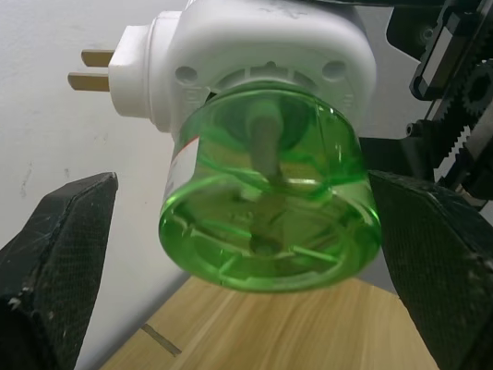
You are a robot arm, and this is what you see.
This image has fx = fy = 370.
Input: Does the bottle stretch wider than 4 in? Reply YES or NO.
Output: NO
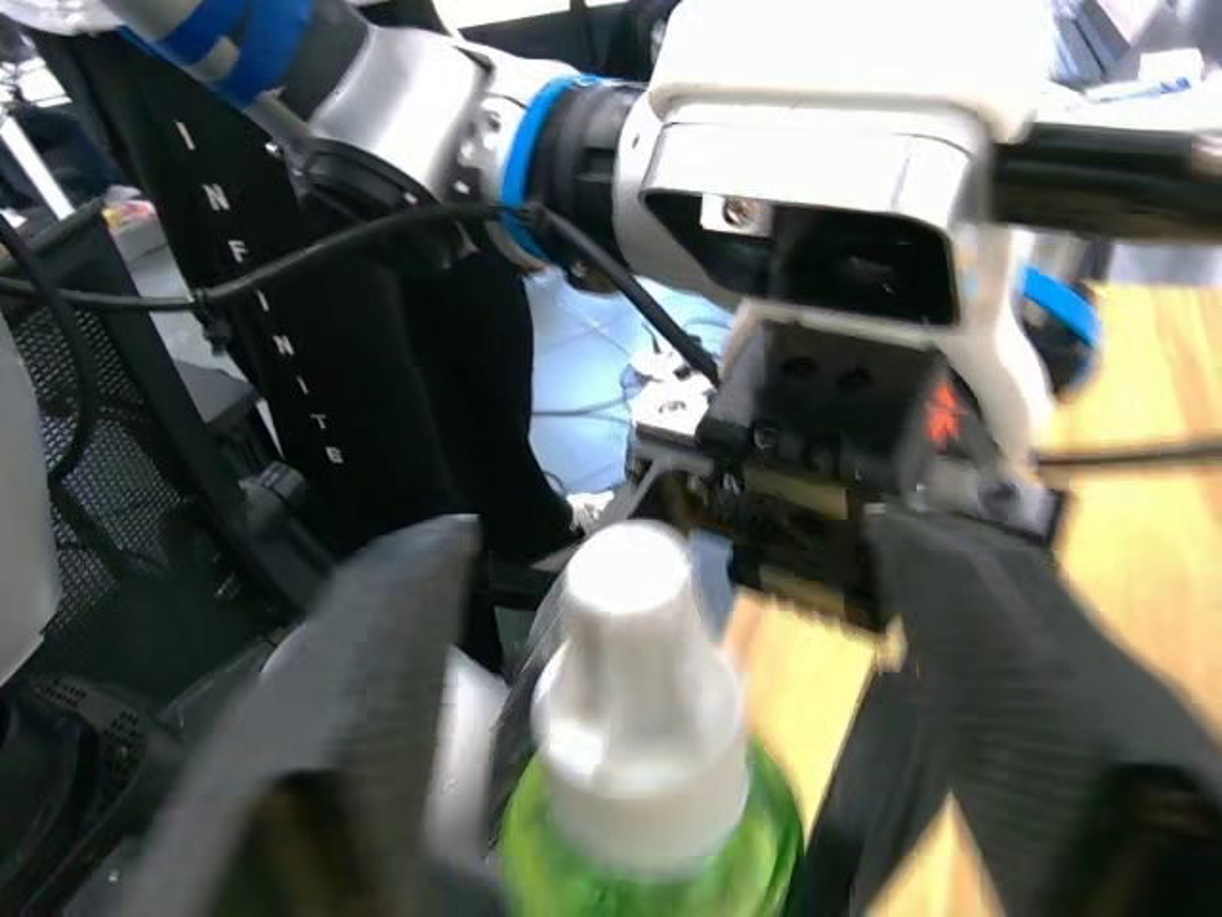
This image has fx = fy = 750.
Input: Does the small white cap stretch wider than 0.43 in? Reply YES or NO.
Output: YES
